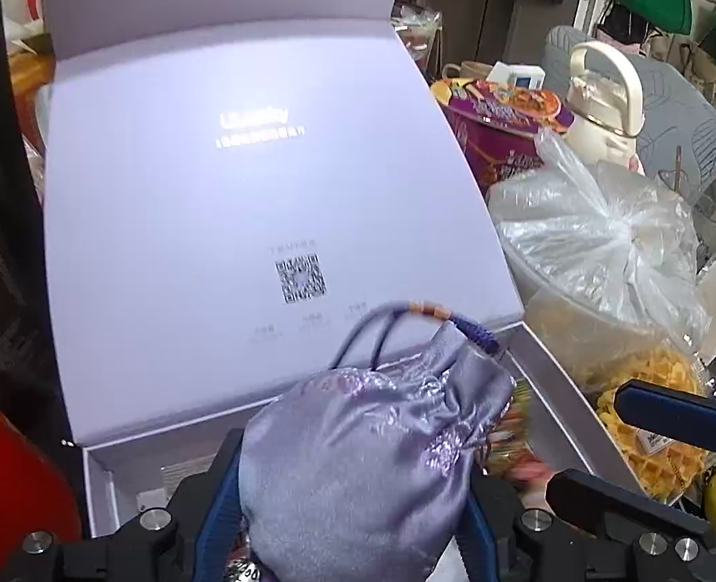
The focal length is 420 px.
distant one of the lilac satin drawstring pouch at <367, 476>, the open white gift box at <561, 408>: open white gift box
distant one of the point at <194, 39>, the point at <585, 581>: point at <194, 39>
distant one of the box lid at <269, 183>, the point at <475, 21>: point at <475, 21>
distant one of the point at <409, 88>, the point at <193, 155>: point at <409, 88>
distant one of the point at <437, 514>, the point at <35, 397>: point at <35, 397>
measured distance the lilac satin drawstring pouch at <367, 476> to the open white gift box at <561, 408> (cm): 15
